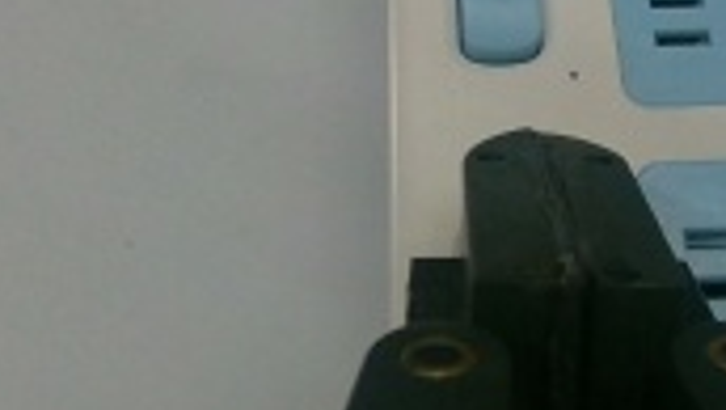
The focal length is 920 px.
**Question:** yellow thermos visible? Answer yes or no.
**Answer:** no

**Question:** Find a power strip and give the pixel.
**Answer:** <428, 35>

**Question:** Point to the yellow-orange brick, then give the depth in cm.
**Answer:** This image doesn't seem to have a yellow-orange brick in it.

